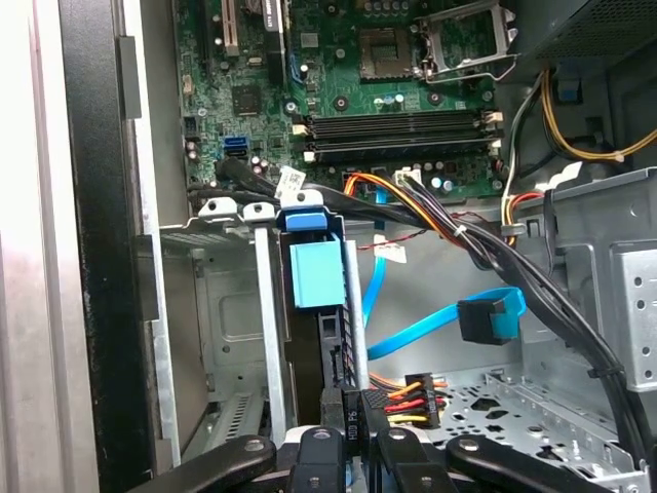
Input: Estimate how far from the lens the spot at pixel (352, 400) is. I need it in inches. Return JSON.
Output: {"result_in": 6.3}
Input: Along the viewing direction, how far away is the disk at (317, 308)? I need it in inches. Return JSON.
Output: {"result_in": 6.7}
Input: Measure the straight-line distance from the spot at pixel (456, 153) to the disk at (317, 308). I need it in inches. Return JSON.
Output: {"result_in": 8.2}
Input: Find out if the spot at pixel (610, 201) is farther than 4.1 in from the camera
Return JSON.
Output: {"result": true}
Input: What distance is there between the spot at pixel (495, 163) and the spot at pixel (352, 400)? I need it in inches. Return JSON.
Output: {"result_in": 9.2}
